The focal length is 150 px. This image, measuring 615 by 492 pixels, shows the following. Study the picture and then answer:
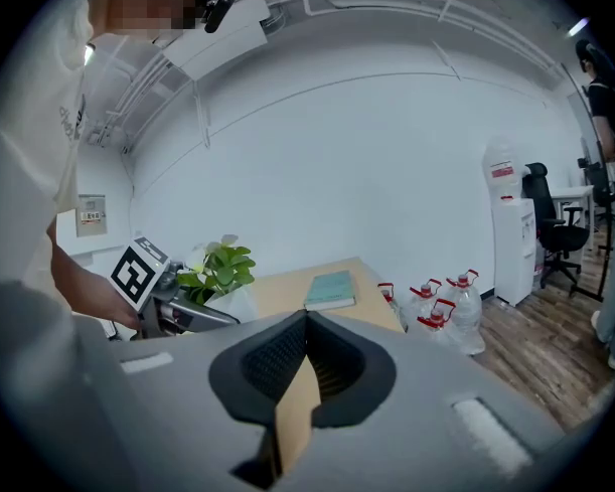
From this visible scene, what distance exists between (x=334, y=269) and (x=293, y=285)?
25.3 cm

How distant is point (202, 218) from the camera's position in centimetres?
120.4

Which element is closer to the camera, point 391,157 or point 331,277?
point 331,277

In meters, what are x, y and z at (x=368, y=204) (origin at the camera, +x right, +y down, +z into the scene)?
(0.401, -0.268, 0.934)

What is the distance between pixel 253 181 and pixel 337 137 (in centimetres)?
69.1

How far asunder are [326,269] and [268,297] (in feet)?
1.25

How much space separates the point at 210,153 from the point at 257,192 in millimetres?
650

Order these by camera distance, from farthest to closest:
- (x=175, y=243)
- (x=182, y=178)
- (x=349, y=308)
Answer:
(x=175, y=243) → (x=182, y=178) → (x=349, y=308)

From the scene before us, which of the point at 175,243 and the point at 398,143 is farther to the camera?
the point at 175,243

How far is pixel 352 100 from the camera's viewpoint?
0.82m

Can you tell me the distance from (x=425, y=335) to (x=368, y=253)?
58.8 centimetres

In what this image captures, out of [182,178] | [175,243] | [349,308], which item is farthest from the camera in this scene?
[175,243]

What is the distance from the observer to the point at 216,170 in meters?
1.10

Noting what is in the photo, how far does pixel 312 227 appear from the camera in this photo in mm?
1028

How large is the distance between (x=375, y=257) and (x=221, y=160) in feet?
4.70

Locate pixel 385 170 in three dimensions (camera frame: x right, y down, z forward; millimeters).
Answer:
(513, -495, 876)

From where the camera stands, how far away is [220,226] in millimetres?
1176

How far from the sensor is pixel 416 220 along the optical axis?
891 millimetres

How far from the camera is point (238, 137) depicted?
102.3 cm

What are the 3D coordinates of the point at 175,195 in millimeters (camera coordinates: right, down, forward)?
(-1371, -509, 1241)

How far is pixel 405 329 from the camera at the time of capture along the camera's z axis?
68.9 cm

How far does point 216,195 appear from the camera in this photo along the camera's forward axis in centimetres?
113.9

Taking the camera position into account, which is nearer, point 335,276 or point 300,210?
point 335,276
